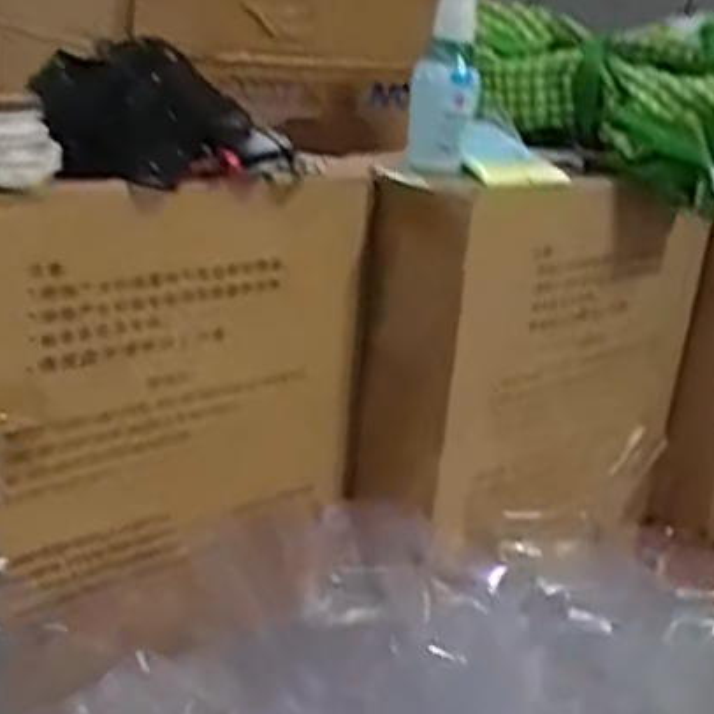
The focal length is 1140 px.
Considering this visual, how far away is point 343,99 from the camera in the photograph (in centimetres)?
87.3

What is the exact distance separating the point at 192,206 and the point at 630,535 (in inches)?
17.54

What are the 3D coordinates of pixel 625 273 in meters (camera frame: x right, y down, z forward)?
(0.184, -0.057, 0.787)

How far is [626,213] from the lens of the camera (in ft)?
2.522

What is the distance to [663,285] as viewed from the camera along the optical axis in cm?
81.5

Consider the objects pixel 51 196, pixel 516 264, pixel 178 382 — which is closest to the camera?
pixel 51 196

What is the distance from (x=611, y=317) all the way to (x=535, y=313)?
9.5 centimetres

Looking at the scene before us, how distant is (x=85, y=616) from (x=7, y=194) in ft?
0.768

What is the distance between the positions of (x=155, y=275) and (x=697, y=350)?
17.74 inches

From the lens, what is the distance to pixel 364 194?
66.2 cm

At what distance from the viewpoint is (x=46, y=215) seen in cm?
52.9

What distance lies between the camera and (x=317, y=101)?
0.855 m

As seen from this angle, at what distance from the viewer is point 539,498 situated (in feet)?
2.543

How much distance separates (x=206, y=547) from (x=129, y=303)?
0.166 meters

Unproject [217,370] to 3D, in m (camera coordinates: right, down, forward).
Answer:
(-0.077, 0.007, 0.624)

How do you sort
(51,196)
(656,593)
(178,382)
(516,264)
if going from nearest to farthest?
(51,196) < (178,382) < (516,264) < (656,593)

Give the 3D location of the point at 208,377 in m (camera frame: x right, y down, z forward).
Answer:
(-0.082, 0.011, 0.621)

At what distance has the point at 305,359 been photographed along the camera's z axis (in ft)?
2.190

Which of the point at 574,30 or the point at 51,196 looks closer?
the point at 51,196

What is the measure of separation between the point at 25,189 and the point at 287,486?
25.1cm

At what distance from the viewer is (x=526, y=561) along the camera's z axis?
26.85 inches

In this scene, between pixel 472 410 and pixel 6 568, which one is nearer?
pixel 6 568

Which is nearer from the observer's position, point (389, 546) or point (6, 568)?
point (6, 568)
